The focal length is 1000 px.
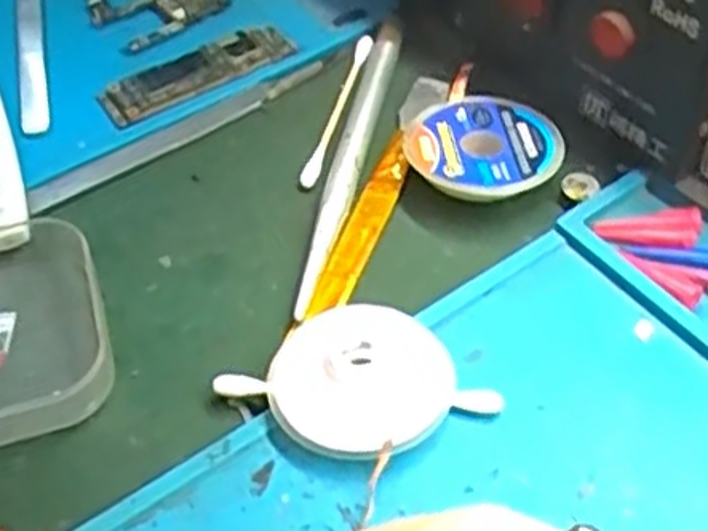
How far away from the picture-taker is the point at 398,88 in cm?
31.9

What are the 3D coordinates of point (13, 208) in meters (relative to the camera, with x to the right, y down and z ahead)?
(-0.098, -0.016, 0.288)

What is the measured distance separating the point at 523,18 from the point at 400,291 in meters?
0.095

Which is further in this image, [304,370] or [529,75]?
[529,75]

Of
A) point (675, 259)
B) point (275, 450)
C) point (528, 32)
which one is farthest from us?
point (528, 32)

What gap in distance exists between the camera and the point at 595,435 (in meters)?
0.238

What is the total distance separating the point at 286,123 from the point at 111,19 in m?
0.082

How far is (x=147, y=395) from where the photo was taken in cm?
25.7

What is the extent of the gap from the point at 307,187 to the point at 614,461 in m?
0.119

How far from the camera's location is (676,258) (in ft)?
0.876

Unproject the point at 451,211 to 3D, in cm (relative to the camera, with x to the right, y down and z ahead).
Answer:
(2.8, -1.5, 28.6)

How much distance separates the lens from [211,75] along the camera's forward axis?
321 mm

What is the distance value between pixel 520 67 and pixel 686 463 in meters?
0.134

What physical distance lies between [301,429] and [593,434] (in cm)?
7.0

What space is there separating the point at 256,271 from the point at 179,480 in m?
0.068

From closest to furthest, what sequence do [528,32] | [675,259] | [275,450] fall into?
[275,450], [675,259], [528,32]

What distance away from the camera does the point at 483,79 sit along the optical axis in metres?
0.312

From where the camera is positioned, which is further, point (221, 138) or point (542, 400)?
point (221, 138)

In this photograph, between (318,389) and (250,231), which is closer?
(318,389)

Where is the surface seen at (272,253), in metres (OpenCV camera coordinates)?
(-0.023, -0.003, 0.282)

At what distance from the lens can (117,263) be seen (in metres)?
0.286

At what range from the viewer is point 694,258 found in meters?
0.266

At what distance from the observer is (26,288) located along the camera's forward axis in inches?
10.84
